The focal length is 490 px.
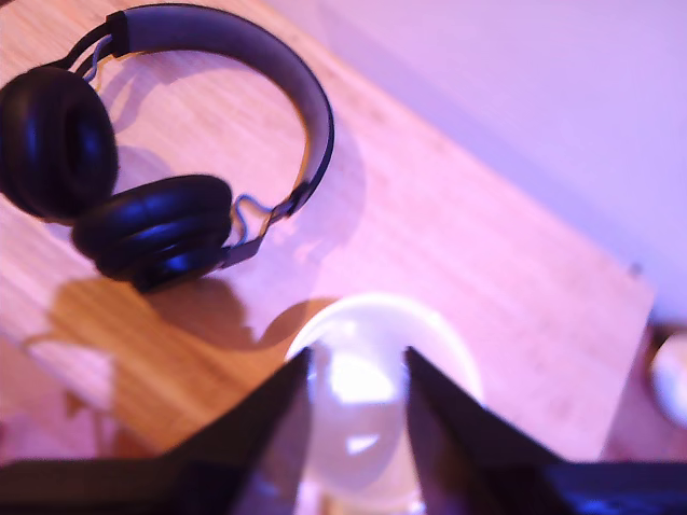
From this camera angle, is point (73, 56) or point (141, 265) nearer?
point (141, 265)

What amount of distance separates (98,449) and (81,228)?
7.21 inches

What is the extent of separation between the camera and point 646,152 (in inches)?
16.58

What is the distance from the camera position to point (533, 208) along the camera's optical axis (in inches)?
14.19

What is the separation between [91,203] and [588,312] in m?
0.317

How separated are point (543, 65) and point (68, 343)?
16.10 inches

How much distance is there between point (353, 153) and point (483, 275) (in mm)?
121

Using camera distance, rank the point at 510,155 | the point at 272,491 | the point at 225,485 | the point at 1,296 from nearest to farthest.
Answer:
the point at 225,485 → the point at 272,491 → the point at 1,296 → the point at 510,155

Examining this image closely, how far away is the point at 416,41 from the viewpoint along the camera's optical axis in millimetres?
473

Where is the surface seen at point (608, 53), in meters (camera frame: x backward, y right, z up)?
(-0.383, 0.207, 0.160)

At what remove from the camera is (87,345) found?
0.251 metres

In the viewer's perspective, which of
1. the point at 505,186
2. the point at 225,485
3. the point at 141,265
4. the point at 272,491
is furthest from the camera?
the point at 505,186

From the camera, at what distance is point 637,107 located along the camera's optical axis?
399 millimetres

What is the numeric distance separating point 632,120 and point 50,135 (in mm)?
421

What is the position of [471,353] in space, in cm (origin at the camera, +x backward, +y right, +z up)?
(-30.7, 8.0, -6.1)

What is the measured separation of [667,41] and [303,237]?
301mm

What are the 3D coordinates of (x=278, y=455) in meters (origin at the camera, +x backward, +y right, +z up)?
(-0.094, -0.012, -0.038)

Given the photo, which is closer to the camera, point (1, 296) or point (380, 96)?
point (1, 296)

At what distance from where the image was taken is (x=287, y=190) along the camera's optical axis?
311mm

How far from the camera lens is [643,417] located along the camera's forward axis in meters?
0.478

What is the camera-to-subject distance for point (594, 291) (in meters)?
0.349

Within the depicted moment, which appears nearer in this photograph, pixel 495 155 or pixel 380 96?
pixel 380 96

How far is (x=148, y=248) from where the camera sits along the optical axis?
217 millimetres
